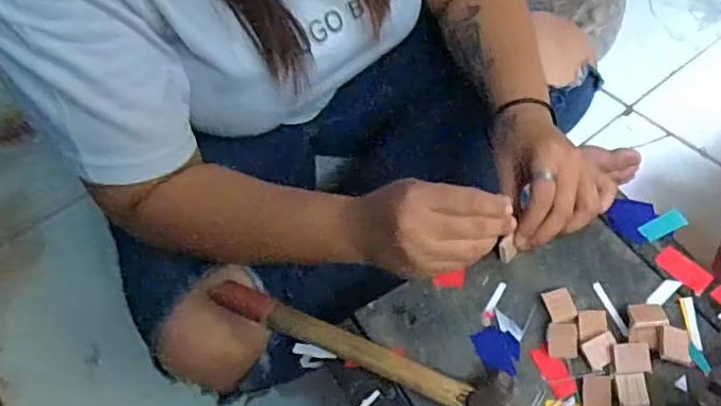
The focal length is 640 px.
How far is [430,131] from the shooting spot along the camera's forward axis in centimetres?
72.7

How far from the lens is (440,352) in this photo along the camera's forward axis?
0.450 metres

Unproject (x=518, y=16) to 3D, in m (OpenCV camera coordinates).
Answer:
(0.153, -0.177, 0.607)

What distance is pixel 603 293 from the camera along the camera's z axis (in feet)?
1.475

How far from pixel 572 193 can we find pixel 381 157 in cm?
33.1

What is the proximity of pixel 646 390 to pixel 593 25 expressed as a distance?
0.521 m

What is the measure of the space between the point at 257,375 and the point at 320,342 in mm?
109

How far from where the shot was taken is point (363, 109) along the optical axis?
744 millimetres

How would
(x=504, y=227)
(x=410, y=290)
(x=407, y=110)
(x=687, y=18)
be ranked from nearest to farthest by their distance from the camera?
(x=504, y=227), (x=410, y=290), (x=407, y=110), (x=687, y=18)

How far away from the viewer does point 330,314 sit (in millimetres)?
545

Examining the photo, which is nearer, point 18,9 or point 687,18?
point 18,9

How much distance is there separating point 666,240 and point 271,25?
357mm

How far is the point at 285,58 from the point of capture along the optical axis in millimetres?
561

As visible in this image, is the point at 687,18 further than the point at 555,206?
Yes

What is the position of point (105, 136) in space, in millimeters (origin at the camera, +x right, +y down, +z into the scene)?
(-180, -46, 524)

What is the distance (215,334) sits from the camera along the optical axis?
0.542m

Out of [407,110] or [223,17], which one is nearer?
[223,17]

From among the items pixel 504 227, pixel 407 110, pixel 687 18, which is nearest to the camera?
pixel 504 227

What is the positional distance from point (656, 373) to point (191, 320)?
0.357m

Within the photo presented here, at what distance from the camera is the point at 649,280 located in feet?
1.463

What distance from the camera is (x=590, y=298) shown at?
1.467 ft

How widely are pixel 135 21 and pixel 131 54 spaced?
25 mm

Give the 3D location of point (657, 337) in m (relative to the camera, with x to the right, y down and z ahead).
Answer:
(0.205, 0.093, 0.410)
